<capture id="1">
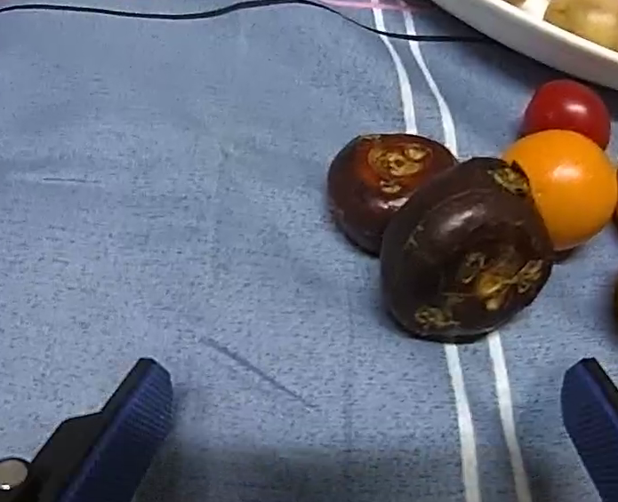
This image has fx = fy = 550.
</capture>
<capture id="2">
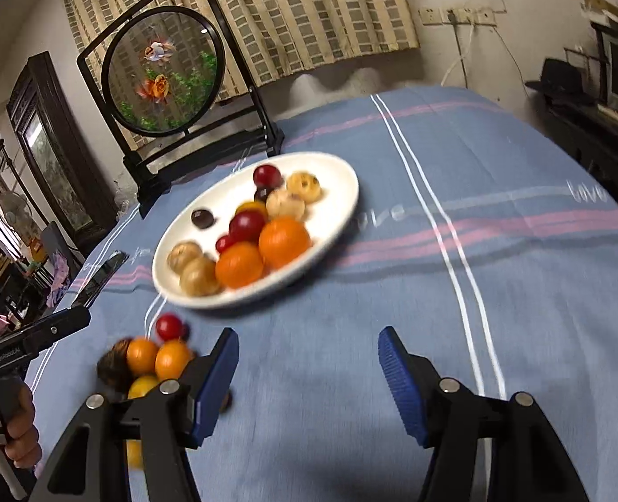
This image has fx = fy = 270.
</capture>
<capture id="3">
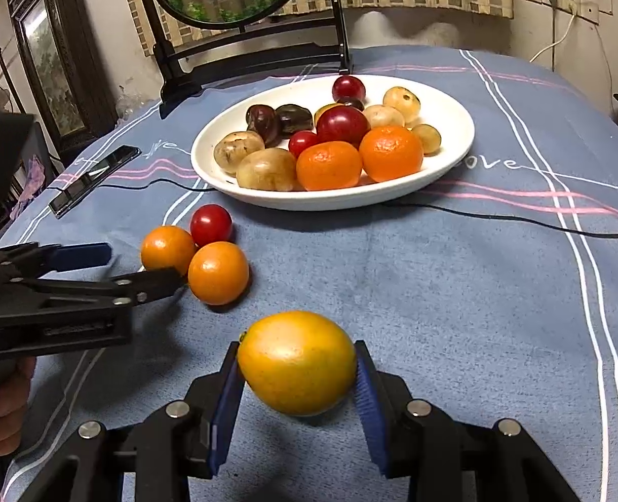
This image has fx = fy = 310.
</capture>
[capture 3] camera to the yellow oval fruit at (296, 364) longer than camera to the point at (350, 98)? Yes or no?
no
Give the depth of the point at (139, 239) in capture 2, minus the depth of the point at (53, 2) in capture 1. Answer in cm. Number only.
24.4
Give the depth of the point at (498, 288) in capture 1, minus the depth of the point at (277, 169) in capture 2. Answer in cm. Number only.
-22.9
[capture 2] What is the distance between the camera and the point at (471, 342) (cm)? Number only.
14.2
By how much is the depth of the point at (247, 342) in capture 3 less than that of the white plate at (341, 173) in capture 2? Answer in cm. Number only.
19.8
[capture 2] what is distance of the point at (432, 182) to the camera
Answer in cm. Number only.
26.0
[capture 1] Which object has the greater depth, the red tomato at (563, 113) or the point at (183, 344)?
red tomato at (563, 113)
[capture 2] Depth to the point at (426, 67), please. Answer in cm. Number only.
83.8
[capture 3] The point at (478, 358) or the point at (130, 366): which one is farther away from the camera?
point at (130, 366)
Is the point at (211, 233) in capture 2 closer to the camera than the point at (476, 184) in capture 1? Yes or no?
no
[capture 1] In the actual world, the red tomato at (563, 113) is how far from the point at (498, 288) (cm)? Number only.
7.9
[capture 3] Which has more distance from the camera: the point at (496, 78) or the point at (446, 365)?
point at (496, 78)
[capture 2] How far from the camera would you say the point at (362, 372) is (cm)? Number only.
15.7
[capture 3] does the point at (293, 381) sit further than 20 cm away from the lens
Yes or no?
no
